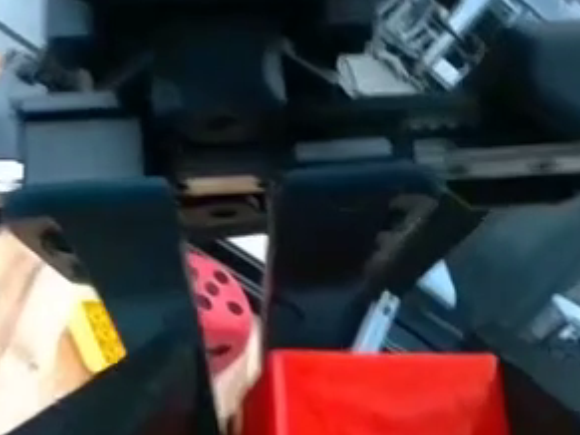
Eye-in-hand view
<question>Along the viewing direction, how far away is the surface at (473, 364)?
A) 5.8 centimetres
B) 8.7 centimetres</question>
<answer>B</answer>
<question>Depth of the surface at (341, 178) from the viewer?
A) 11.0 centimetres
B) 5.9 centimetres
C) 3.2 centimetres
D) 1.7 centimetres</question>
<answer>A</answer>
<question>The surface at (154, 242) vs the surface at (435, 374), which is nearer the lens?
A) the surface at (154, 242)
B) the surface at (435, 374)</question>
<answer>B</answer>
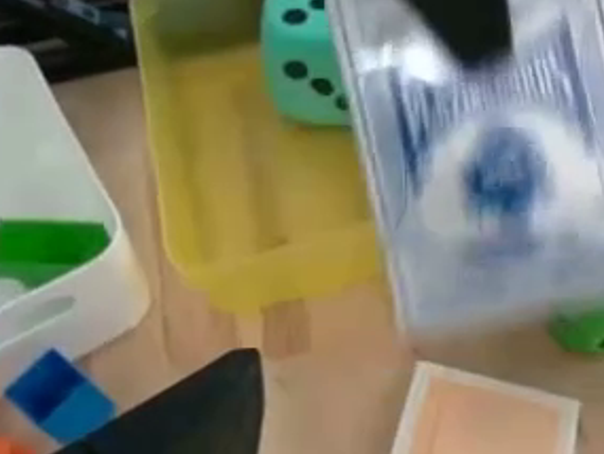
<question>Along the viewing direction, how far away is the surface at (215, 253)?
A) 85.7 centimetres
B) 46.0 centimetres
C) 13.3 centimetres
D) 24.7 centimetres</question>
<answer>B</answer>
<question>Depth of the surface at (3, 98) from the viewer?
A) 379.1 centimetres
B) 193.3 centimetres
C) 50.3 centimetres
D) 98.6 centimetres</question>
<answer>C</answer>
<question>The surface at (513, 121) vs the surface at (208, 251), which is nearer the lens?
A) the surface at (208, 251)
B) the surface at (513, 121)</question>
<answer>B</answer>
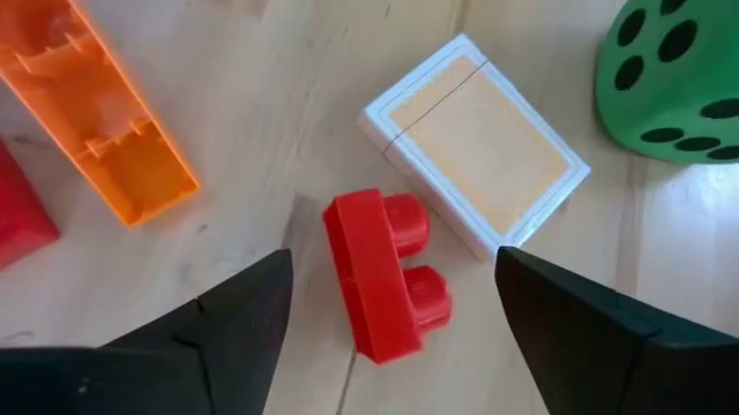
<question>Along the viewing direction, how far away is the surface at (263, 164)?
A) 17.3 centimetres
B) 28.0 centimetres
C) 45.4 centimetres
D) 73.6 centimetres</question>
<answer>A</answer>
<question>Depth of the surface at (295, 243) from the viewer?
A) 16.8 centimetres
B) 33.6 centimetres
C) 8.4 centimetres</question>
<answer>A</answer>
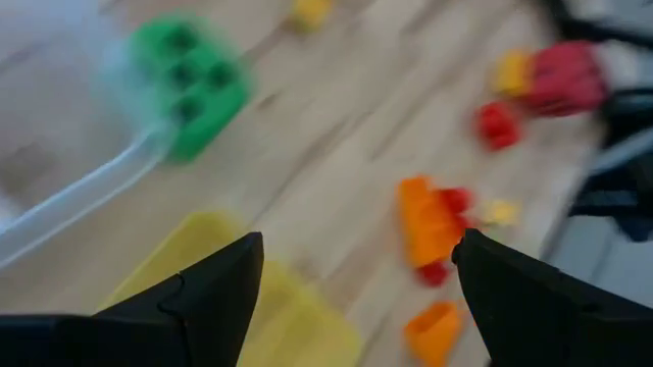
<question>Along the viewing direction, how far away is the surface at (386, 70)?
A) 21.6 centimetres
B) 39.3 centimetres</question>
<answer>B</answer>
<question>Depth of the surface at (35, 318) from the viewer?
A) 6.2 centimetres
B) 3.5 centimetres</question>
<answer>B</answer>
